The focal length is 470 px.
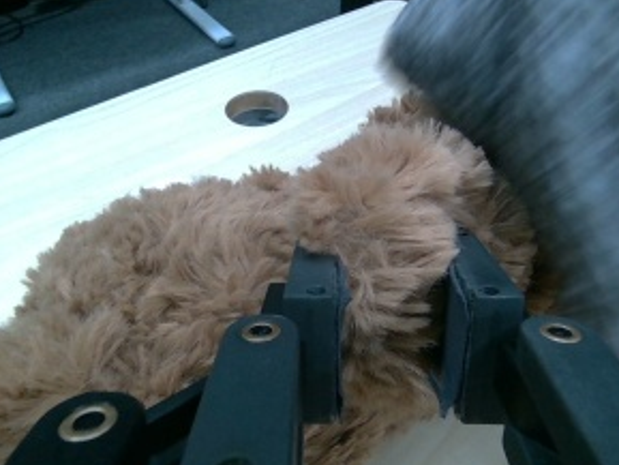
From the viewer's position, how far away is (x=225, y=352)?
66 mm

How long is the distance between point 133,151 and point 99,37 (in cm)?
176.1

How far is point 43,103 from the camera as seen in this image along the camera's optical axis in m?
1.53

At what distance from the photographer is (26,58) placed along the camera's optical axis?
1715 mm

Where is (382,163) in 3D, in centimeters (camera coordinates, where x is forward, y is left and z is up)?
(9.9, -1.6, 1.5)

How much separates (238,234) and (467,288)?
5.0 centimetres

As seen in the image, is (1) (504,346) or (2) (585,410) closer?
(2) (585,410)

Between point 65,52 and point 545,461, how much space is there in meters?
2.03

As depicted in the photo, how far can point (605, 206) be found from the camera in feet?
0.35

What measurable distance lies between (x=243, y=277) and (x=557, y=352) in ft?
0.20

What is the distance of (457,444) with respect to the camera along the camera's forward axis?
7.87 inches

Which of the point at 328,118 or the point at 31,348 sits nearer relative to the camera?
the point at 31,348

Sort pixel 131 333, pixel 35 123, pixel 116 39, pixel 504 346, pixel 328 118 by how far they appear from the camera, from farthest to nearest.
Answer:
pixel 116 39
pixel 35 123
pixel 328 118
pixel 131 333
pixel 504 346

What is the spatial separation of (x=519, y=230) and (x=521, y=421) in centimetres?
5.7

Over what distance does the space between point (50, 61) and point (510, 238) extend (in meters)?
1.95

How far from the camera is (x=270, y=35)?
1.81 meters

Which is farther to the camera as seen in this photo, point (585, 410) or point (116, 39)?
point (116, 39)

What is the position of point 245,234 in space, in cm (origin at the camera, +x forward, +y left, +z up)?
(10.2, 1.4, 0.0)

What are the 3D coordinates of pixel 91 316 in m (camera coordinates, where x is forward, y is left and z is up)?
(0.094, 0.043, -0.016)

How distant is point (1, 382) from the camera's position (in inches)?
3.41

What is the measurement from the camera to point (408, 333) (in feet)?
0.29

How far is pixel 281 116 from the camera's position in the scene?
37.2 cm

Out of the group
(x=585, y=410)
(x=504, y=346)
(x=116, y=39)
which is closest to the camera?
(x=585, y=410)
